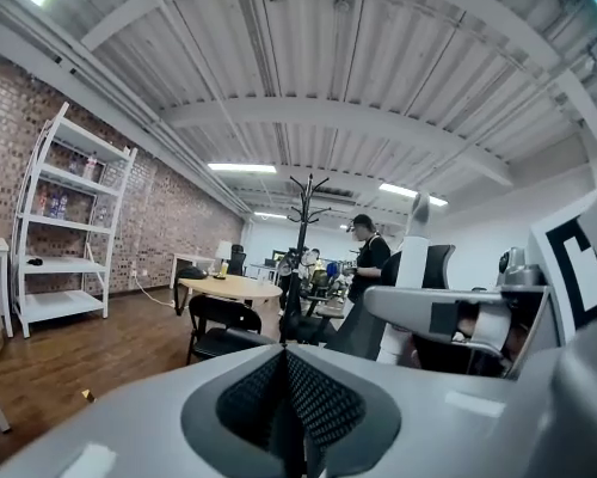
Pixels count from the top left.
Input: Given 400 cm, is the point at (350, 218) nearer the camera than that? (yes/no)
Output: No.
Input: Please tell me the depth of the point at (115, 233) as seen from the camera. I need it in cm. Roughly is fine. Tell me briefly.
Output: The point at (115, 233) is at a depth of 179 cm.
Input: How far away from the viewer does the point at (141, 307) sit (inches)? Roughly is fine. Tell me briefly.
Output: Looking through the camera, the point at (141, 307) is about 71 in away.
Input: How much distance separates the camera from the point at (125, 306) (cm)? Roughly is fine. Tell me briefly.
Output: The distance from the camera to the point at (125, 306) is 166 cm.
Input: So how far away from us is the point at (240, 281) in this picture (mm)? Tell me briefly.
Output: Looking through the camera, the point at (240, 281) is about 1756 mm away.
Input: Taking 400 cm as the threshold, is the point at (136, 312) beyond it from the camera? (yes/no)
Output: No.
